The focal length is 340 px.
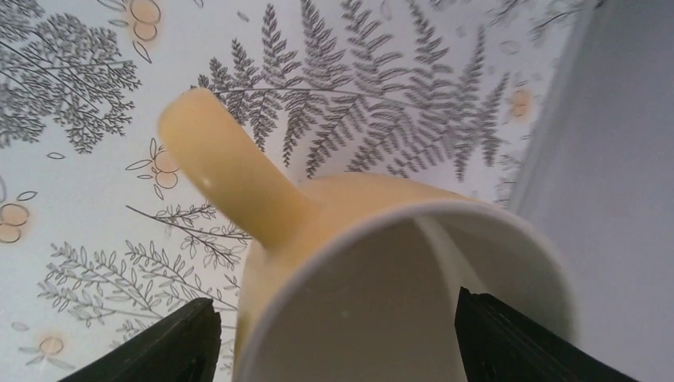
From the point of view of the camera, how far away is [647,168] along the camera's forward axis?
190 mm

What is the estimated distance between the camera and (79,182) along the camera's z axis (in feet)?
0.455

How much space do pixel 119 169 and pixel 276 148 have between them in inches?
2.59

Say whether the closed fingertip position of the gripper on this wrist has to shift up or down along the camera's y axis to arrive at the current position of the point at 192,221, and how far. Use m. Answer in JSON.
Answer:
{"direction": "up", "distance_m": 0.022}

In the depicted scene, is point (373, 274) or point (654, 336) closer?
point (373, 274)

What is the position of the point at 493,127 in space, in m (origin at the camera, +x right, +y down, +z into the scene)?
(0.083, -0.035, 0.181)

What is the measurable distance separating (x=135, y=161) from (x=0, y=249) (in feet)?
0.204

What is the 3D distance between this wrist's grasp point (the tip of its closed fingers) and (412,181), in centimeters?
8.9

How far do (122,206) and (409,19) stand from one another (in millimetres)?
154

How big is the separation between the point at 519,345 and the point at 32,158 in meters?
0.176

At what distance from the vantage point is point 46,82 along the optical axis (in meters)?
0.130

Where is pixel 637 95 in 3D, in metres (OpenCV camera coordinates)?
(0.179, -0.059, 0.202)

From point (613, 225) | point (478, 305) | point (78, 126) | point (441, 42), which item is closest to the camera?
point (478, 305)

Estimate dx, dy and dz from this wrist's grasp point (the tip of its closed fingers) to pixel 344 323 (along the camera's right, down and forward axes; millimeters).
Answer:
(1, 21, 49)

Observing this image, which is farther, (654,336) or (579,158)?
(579,158)

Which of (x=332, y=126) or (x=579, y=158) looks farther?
(x=579, y=158)

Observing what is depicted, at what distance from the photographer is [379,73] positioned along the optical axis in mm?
161

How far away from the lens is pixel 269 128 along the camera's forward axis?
154 mm

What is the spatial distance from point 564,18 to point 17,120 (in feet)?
0.847

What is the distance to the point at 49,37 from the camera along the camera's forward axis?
0.419 ft

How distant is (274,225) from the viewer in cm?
8.1

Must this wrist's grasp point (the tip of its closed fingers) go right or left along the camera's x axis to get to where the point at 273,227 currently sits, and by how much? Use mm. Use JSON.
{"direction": "left", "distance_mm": 17}

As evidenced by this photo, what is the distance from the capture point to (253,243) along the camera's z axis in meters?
0.159

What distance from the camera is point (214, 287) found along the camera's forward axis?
160 mm

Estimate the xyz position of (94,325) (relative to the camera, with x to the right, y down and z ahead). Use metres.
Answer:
(-0.109, 0.058, 0.150)

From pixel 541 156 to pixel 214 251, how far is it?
0.184 metres

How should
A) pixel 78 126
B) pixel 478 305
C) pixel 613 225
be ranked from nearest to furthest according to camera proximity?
pixel 478 305
pixel 78 126
pixel 613 225
